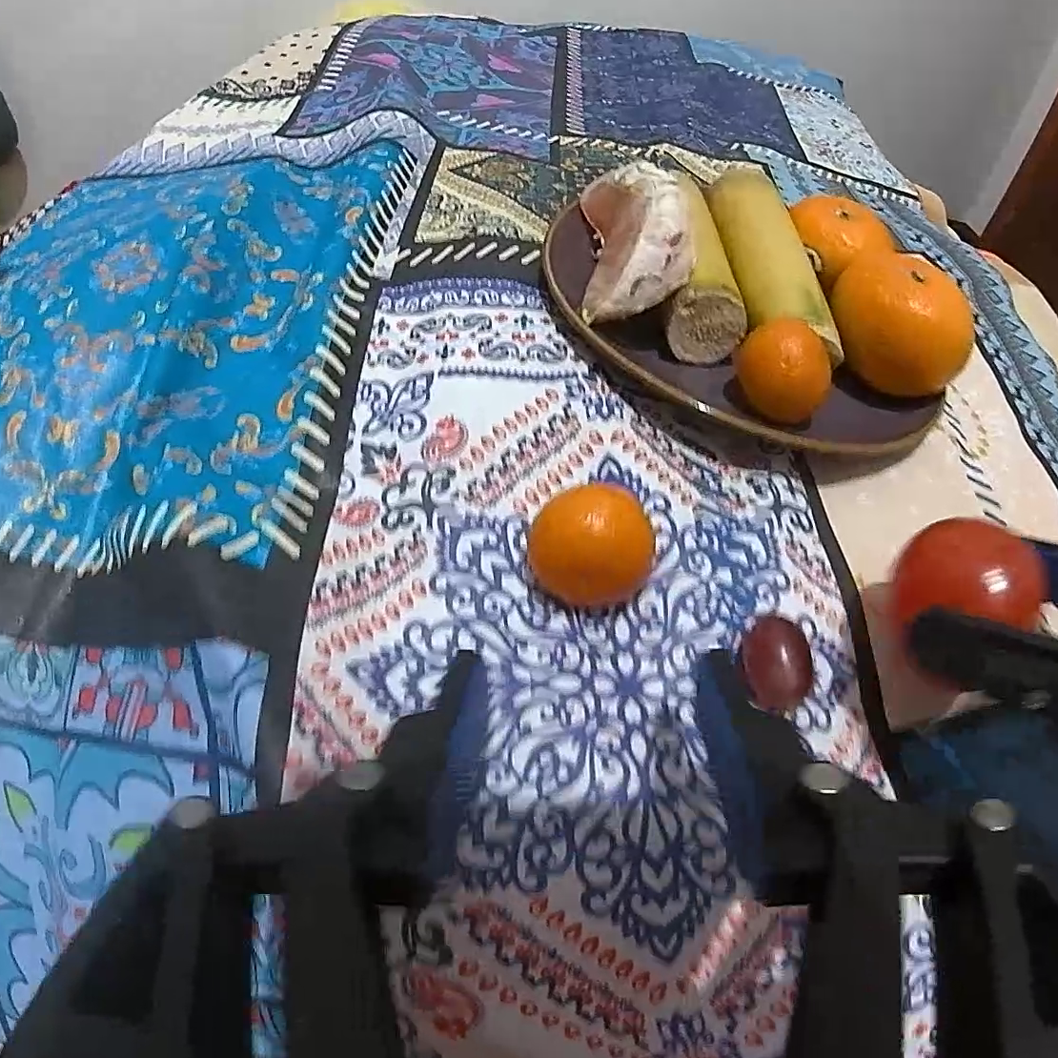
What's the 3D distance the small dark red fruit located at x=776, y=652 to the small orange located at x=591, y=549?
It comes to 5.8 cm.
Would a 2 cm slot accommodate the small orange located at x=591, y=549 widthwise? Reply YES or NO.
NO
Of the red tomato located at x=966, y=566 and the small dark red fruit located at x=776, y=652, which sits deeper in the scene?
The small dark red fruit is the farther one.
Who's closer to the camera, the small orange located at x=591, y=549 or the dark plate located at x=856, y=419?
The nearer one is the small orange.
